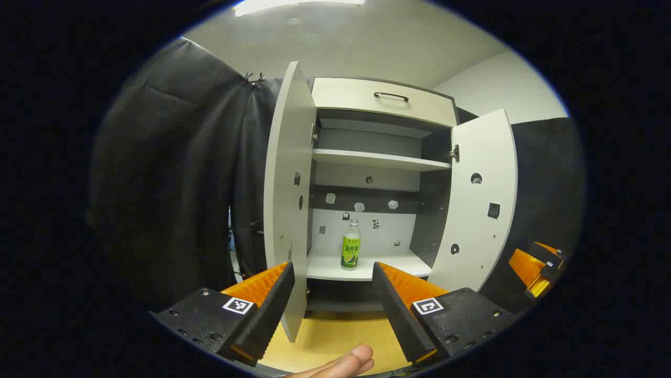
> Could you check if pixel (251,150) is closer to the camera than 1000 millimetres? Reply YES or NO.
YES.
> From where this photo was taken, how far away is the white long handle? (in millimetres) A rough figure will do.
White long handle not found.
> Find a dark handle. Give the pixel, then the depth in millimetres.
(390,95), 448 millimetres
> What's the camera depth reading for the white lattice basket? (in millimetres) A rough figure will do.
No white lattice basket visible.
